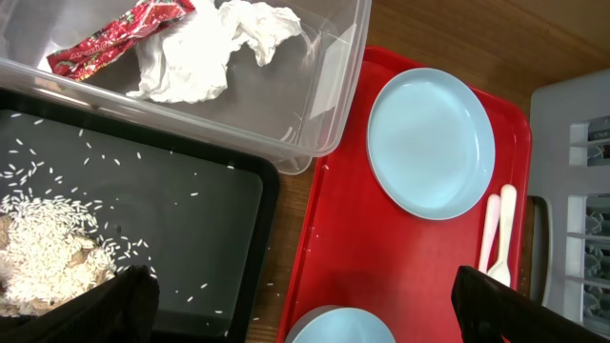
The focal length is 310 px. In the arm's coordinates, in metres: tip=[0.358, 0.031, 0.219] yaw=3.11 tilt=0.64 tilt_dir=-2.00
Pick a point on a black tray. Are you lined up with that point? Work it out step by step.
Black tray: at (204, 233)
Going straight down, the gripper lands at: (242, 232)
Gap right in the image ≈ -0.037 m
Gap up in the image ≈ -0.001 m
Image right, in the arm's axes = (cos(yaw), sin(yaw)) = (cos(3.11), sin(3.11)) = (-1.000, 0.032)
Image up, in the arm's axes = (-sin(yaw), cos(yaw)) = (-0.032, -1.000)
Move = gap right × image right + gap up × image up = -0.037 × (-1.000, 0.032) + (-0.001) × (-0.032, -1.000) = (0.037, 0.000) m
Goal = tip + move = (0.358, 0.031) + (0.037, 0.000) = (0.395, 0.031) m
Distance to move = √(0.037² + 0.000²) = 0.037 m
Lined up (within 0.02 m)? 0.037 ≥ 0.02, so no
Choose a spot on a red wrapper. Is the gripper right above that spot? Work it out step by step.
Red wrapper: at (74, 62)
Going straight down, the gripper lands at: (242, 232)
Gap right in the image ≈ -0.151 m
Gap up in the image ≈ 0.146 m
Image right, in the arm's axes = (cos(yaw), sin(yaw)) = (cos(3.11), sin(3.11)) = (-1.000, 0.032)
Image up, in the arm's axes = (-sin(yaw), cos(yaw)) = (-0.032, -1.000)
Move = gap right × image right + gap up × image up = -0.151 × (-1.000, 0.032) + 0.146 × (-0.032, -1.000) = (0.146, -0.151) m
Goal = tip + move = (0.358, 0.031) + (0.146, -0.151) = (0.504, -0.120) m
Distance to move = √(0.146² + (-0.151)²) = 0.210 m
Lined up (within 0.02 m)? 0.210 ≥ 0.02, so no
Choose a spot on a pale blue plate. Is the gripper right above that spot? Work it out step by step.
Pale blue plate: at (431, 144)
Going straight down, the gripper lands at: (242, 232)
Gap right in the image ≈ 0.231 m
Gap up in the image ≈ 0.108 m
Image right, in the arm's axes = (cos(yaw), sin(yaw)) = (cos(3.11), sin(3.11)) = (-1.000, 0.032)
Image up, in the arm's axes = (-sin(yaw), cos(yaw)) = (-0.032, -1.000)
Move = gap right × image right + gap up × image up = 0.231 × (-1.000, 0.032) + 0.108 × (-0.032, -1.000) = (-0.234, -0.101) m
Goal = tip + move = (0.358, 0.031) + (-0.234, -0.101) = (0.124, -0.070) m
Distance to move = √((-0.234)² + (-0.101)²) = 0.255 m
Lined up (within 0.02 m)? 0.255 ≥ 0.02, so no
